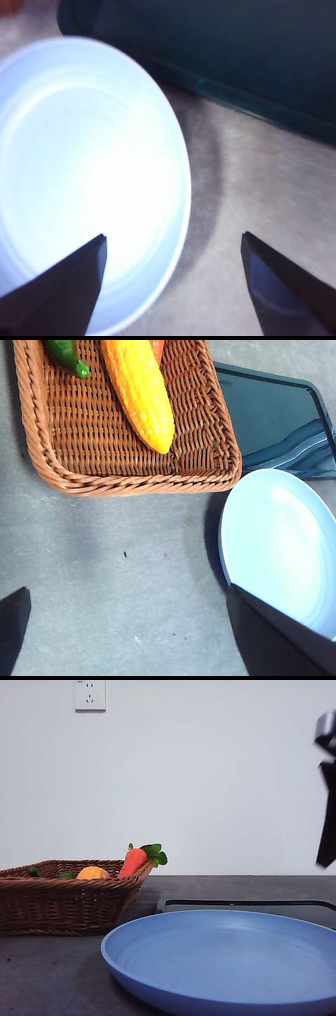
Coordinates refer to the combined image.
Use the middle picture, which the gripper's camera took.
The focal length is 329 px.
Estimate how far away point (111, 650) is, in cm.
27.6
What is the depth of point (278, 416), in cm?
48.0
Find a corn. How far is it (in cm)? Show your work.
Pixel: (139, 387)
Endpoints: (119, 401), (165, 387)
Apparent size = sqrt((165 - 119)^2 + (401 - 387)^2) = 48 px
True size ≈ 4.5 cm
Distance = focal length * true size / apparent size = 329 * 4.5 / 48 = 30.8 cm
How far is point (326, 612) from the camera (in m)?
0.391
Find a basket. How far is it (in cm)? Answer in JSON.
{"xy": [110, 449], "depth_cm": 32.1}
